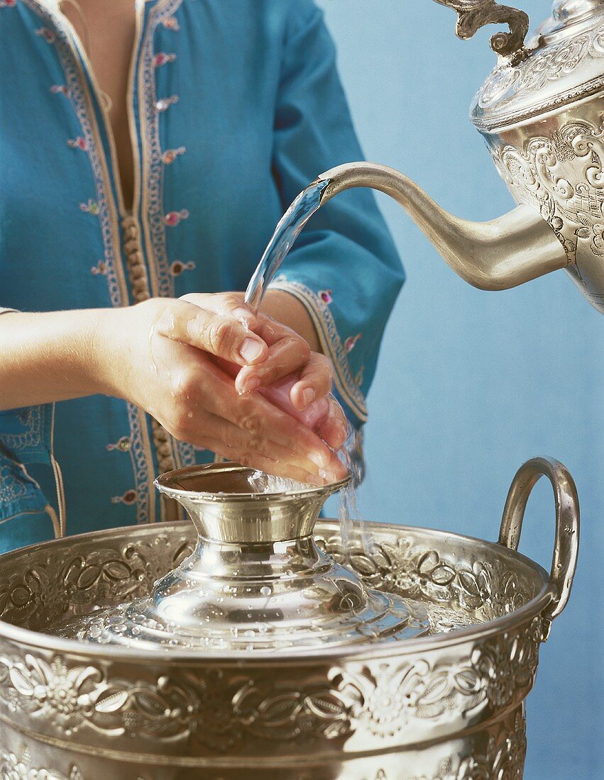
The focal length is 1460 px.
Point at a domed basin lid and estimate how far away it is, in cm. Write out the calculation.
Pixel: (253, 576)
Endpoints: (53, 632), (424, 610)
Span in pixels = √((424 - 53)² + (632 - 610)²) = 372 px
Actual span ≈ 22.2 cm
Depth = focal length × actual span / span in pixels = 1460 × 22.2 / 372 = 87.1 cm
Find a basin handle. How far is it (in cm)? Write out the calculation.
Pixel: (563, 525)
Endpoints: (536, 458), (544, 640)
Span in pixels = √((544 - 536)² + (640 - 458)²) = 182 px
Actual span ≈ 11.2 cm
Depth = focal length × actual span / span in pixels = 1460 × 11.2 / 182 = 89.8 cm
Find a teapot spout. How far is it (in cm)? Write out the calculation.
Pixel: (458, 237)
Endpoints: (327, 171), (561, 267)
Span in pixels = √((561 - 327)² + (267 - 171)²) = 253 px
Actual span ≈ 14.9 cm
Depth = focal length × actual span / span in pixels = 1460 × 14.9 / 253 = 86.0 cm
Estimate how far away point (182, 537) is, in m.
1.08
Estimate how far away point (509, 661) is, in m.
0.79
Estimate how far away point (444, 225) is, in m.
0.86
